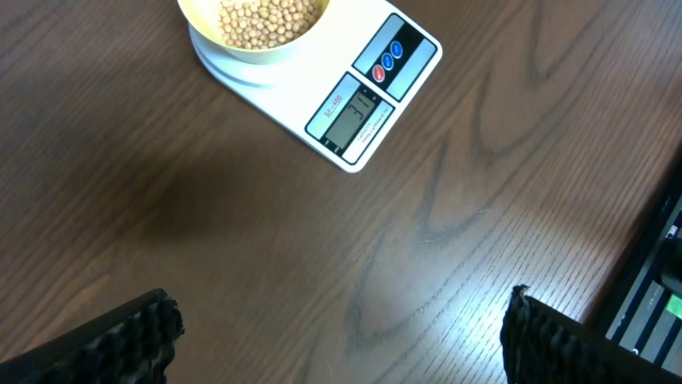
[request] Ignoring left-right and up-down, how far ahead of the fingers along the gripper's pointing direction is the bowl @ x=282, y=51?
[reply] 20.7cm forward.
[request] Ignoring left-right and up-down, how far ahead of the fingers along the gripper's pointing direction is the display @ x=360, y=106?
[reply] 24.4cm forward.
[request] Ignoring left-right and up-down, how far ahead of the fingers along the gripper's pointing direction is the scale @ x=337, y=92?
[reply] 24.7cm forward.
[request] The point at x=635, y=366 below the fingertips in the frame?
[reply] Yes.
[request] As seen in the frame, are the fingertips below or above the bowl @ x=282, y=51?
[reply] The fingertips appear below the bowl @ x=282, y=51 in the frame.
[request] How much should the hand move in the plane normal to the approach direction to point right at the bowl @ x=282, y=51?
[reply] You'd move 4.5cm to the left and 5.3cm up.
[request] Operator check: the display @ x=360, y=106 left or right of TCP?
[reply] Pretty sure it's right.
